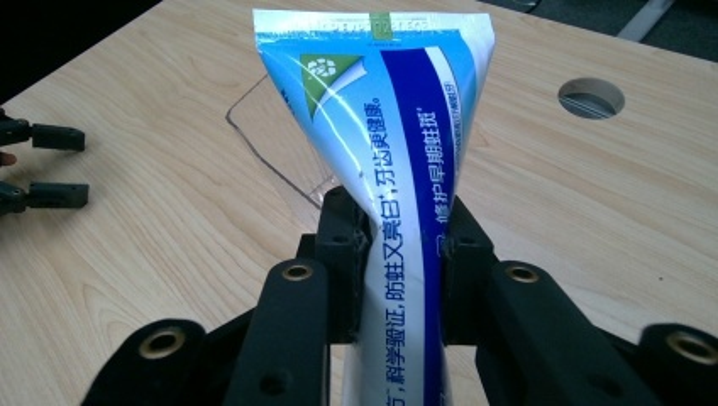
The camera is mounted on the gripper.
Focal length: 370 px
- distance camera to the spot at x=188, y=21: 47.6cm
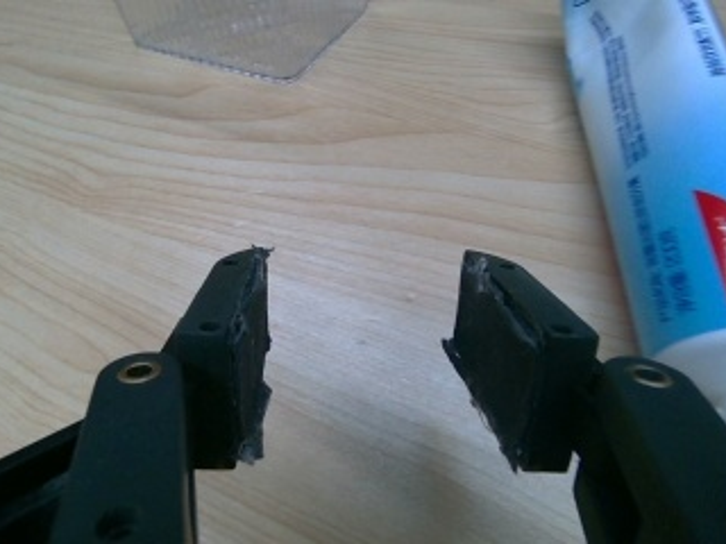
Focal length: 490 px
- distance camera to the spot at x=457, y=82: 21.2cm
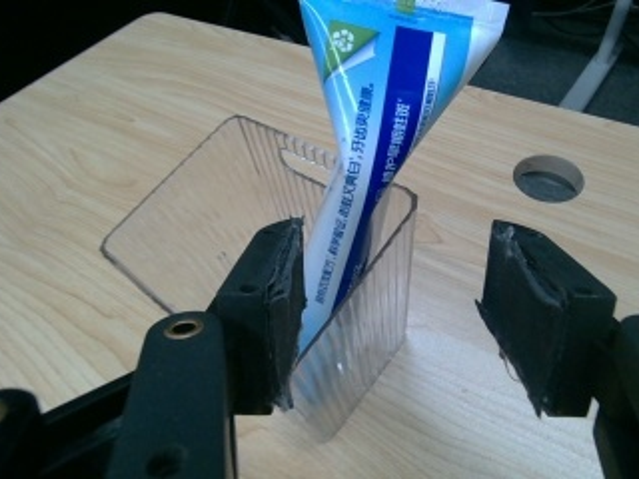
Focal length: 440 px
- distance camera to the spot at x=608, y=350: 6.7cm
